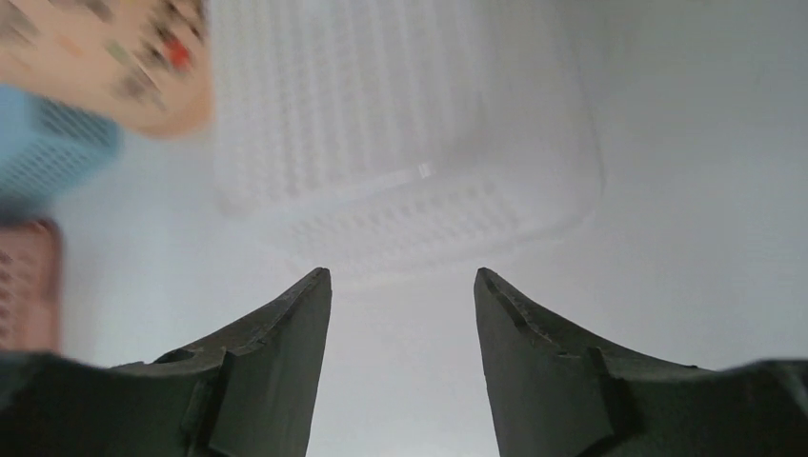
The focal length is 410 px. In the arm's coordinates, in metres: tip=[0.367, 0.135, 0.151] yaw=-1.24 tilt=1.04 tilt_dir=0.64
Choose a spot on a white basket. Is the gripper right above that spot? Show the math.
White basket: pixel (400, 143)
Going straight down, the gripper lands at: (505, 267)
Gap right in the picture ~ -0.028 m
Gap up in the picture ~ 0.066 m
Picture right, in the arm's axes = (cos(yaw), sin(yaw)) = (cos(-1.24), sin(-1.24)) = (0.325, -0.946)
Picture up, in the arm's axes = (-sin(yaw), cos(yaw)) = (0.946, 0.325)
Move = gap right * picture right + gap up * picture up = -0.028 * (0.325, -0.946) + 0.066 * (0.946, 0.325) = (0.053, 0.048) m
New position = tip + move = (0.367, 0.135) + (0.053, 0.048) = (0.420, 0.183) m
Distance to move = sqrt(0.053**2 + 0.048**2) = 0.072 m
Lined up (within 0.02 m)? 0.072 >= 0.02, so no
